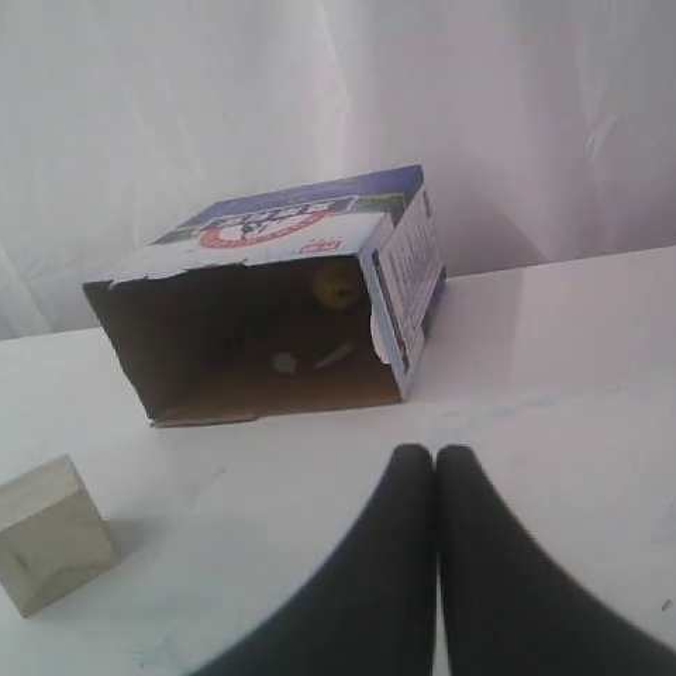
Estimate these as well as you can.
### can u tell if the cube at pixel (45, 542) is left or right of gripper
Left!

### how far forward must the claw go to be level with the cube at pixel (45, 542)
The cube at pixel (45, 542): 26 cm.

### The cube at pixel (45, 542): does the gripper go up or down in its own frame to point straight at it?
Move down.

